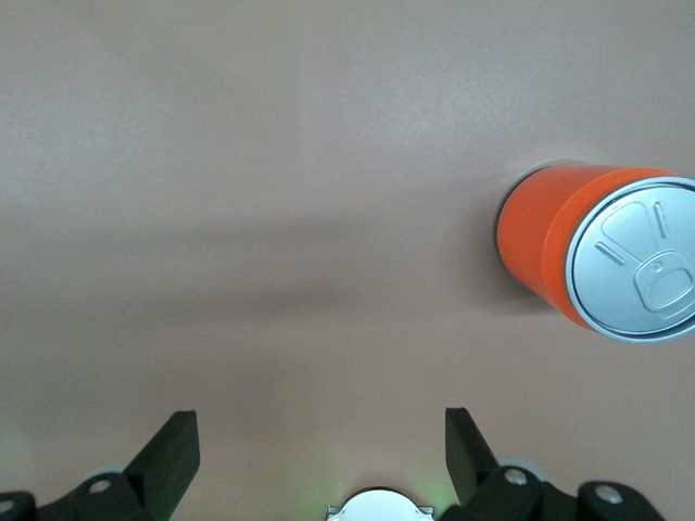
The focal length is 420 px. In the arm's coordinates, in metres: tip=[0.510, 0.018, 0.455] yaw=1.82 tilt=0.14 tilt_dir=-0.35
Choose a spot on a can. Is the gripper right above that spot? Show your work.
Can: pixel (597, 238)
Where the gripper would land: (363, 231)
Offset right in the image ≈ 0.230 m
Offset up in the image ≈ 0.024 m
Image right, in the arm's axes = (cos(yaw), sin(yaw)) = (cos(1.82), sin(1.82)) = (-0.247, 0.969)
Image up, in the arm's axes = (-sin(yaw), cos(yaw)) = (-0.969, -0.247)
Move = offset right * image right + offset up * image up = 0.230 * (-0.247, 0.969) + 0.024 * (-0.969, -0.247) = (-0.080, 0.217) m
New position = tip + move = (0.510, 0.018) + (-0.080, 0.217) = (0.430, 0.235) m
Distance to move = sqrt((-0.080)^2 + 0.217^2) = 0.231 m
Lined up (within 0.02 m)? 0.231 >= 0.02, so no
